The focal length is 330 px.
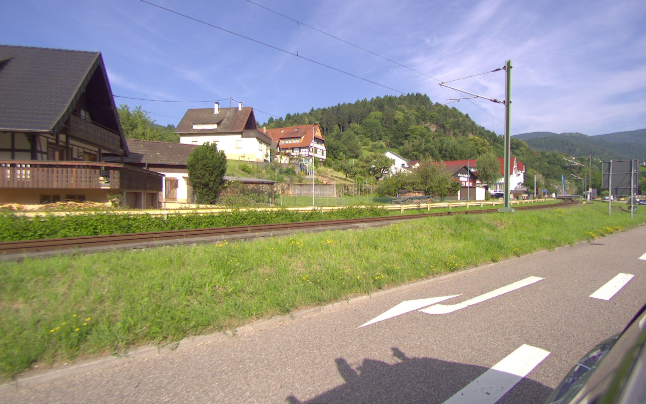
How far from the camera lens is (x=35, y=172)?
51.6 ft

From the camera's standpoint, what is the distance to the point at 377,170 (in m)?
64.0

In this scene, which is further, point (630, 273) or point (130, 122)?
point (130, 122)

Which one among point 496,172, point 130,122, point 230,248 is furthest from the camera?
point 496,172

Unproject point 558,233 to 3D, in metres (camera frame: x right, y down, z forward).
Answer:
(9.42, 1.34, 13.13)

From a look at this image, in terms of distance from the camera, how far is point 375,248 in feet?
23.4

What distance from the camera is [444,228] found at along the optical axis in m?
10.1

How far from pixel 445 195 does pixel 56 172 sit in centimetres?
4662

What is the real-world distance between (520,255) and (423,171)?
3918cm

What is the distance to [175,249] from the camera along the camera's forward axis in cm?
513

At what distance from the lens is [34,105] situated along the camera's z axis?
54.1ft

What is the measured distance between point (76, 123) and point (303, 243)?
57.5 feet

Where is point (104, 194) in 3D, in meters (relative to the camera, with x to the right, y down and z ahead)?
(-11.26, -0.16, 17.54)

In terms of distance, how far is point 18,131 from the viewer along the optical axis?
599 inches

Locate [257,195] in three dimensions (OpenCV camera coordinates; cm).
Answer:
(-613, -26, 3344)

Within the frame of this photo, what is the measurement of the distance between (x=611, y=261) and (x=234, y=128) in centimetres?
5456

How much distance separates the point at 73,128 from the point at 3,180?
3.80m

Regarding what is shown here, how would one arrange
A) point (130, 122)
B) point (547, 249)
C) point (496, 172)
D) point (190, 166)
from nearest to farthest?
1. point (547, 249)
2. point (190, 166)
3. point (130, 122)
4. point (496, 172)

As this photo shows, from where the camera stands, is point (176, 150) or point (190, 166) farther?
point (176, 150)

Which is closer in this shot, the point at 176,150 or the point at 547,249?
the point at 547,249

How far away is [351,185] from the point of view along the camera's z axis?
174 ft

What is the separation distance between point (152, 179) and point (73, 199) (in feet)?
20.4

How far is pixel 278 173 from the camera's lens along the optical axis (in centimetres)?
4174
